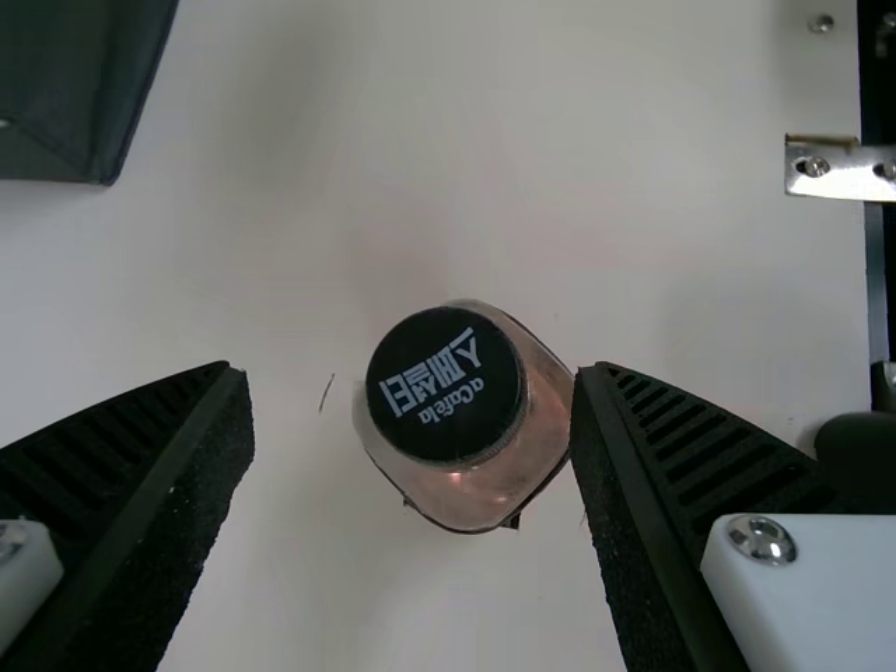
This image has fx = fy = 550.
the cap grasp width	4 centimeters
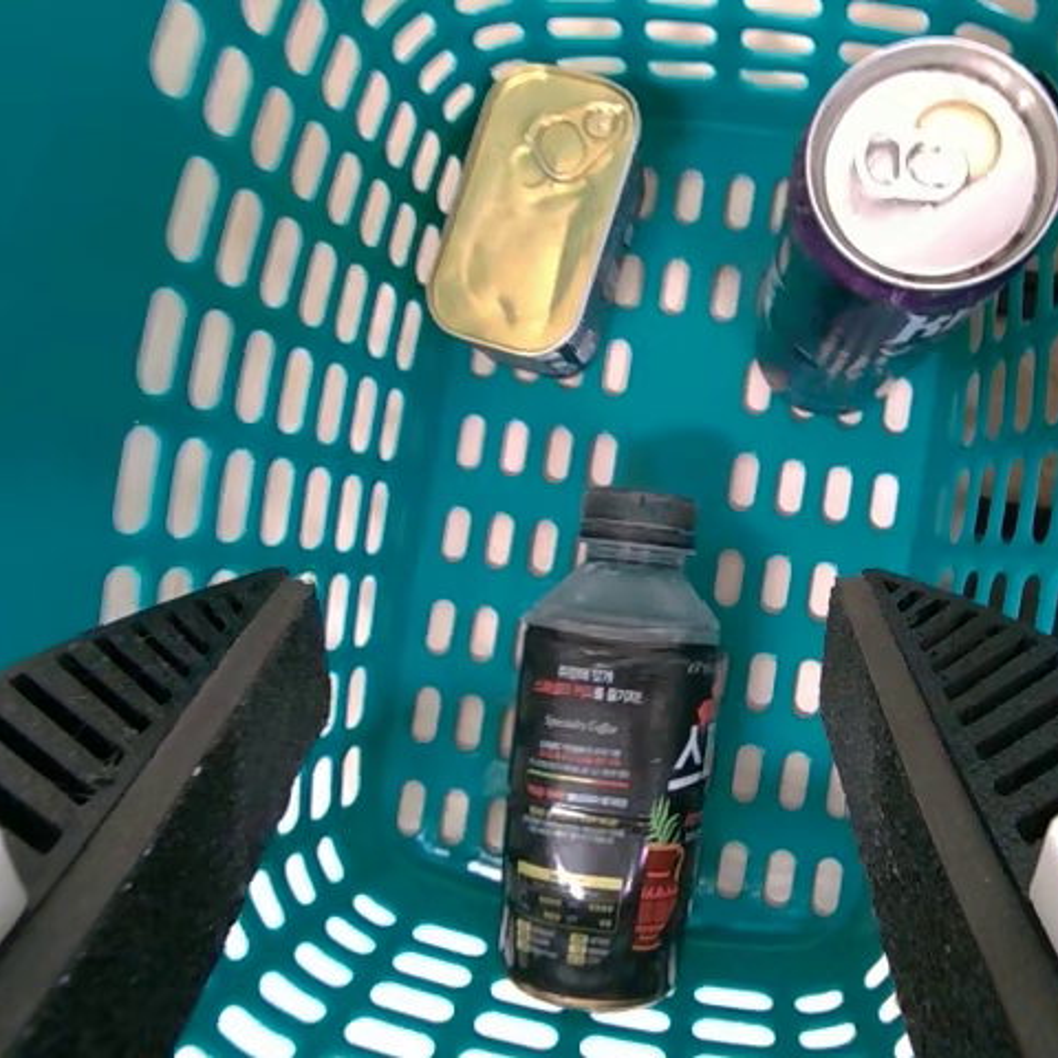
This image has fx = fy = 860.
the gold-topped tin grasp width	6 centimeters
